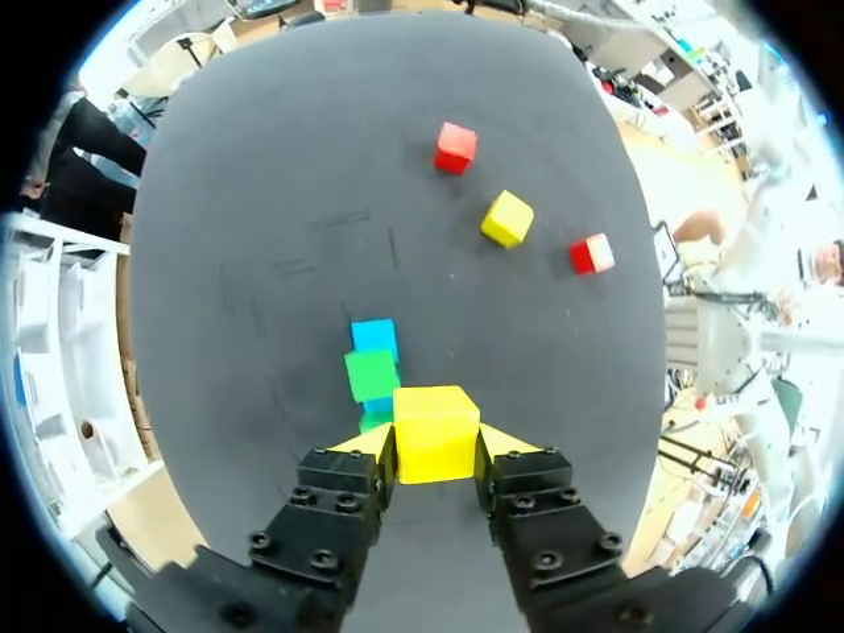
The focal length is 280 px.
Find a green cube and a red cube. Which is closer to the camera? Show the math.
Green cube: at (373, 376), depth ≈ 16.9 cm
Red cube: at (458, 141), depth ≈ 20.4 cm
Comparison: 16.9 < 20.4
Closer to the camera: green cube
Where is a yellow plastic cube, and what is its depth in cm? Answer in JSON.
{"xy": [438, 418], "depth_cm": 9.3}
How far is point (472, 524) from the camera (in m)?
0.244
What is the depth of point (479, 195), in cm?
23.9
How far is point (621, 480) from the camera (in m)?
0.276
